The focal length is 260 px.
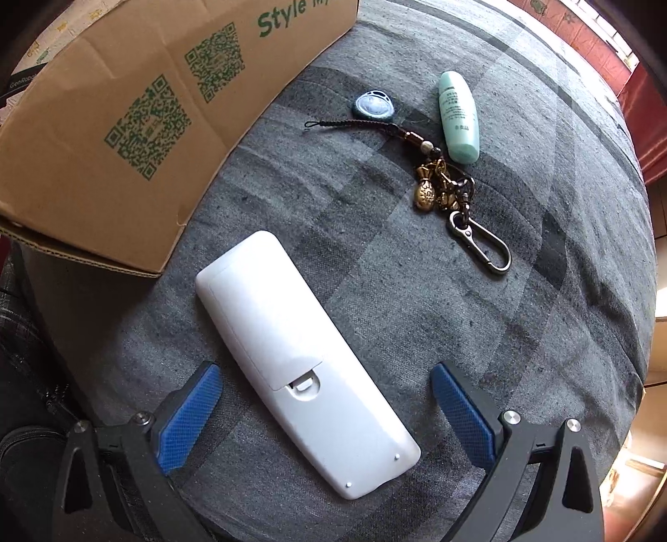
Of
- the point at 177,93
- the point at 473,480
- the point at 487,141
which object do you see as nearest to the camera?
the point at 177,93

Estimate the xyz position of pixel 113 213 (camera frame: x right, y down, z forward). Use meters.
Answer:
(-0.082, -0.029, 0.068)

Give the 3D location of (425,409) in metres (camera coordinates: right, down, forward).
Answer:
(0.046, 0.057, 0.107)

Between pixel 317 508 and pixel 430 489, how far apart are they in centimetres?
6.0

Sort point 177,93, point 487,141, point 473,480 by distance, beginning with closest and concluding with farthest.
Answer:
point 177,93, point 473,480, point 487,141

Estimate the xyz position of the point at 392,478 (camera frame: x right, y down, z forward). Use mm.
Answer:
(30, 87, 93)

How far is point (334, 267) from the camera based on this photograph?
0.383 feet

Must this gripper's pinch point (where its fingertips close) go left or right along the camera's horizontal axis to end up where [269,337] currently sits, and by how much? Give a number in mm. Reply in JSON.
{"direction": "left", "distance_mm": 24}

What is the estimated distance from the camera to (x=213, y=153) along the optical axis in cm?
11.0

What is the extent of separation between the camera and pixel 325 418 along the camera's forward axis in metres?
0.095

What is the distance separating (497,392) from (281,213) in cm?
14.6

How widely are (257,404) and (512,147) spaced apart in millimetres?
227

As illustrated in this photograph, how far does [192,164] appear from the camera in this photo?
0.100 m

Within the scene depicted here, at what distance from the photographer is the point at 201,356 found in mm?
111

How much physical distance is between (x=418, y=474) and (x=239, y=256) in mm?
138

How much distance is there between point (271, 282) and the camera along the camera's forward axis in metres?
0.104

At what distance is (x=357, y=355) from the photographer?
11.2 centimetres

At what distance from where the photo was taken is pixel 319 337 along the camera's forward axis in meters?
0.101

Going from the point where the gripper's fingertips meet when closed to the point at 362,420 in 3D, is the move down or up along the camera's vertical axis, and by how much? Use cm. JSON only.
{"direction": "down", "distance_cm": 1.8}

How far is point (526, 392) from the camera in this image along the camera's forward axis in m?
0.105

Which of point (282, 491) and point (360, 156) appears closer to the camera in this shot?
point (282, 491)

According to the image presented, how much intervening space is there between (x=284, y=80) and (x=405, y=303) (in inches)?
6.26

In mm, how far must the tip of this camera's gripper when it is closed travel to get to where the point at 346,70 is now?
195

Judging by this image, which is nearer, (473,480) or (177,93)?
(177,93)

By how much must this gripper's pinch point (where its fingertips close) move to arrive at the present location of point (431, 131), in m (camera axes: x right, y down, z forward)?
(0.063, -0.135, 0.000)

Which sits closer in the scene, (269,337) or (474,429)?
(474,429)

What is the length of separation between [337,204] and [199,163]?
73mm
